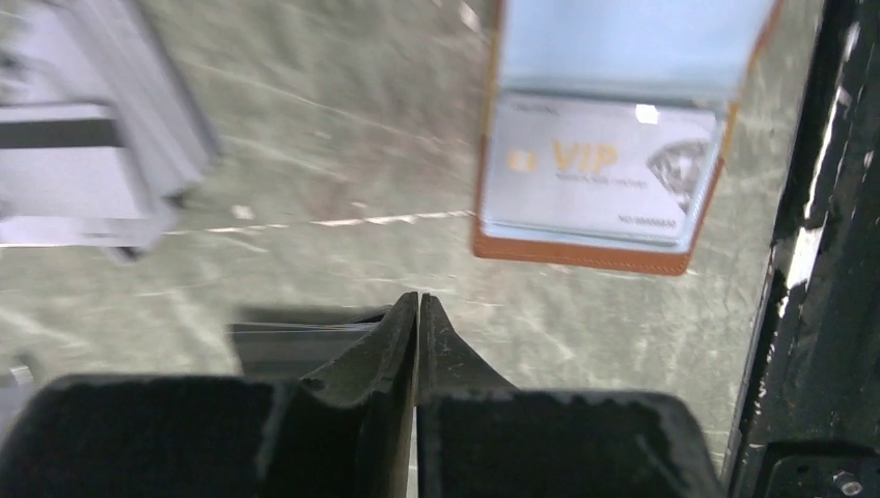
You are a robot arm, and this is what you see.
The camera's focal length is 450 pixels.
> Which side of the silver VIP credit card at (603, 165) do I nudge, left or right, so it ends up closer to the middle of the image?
right
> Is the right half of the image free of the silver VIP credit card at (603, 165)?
no
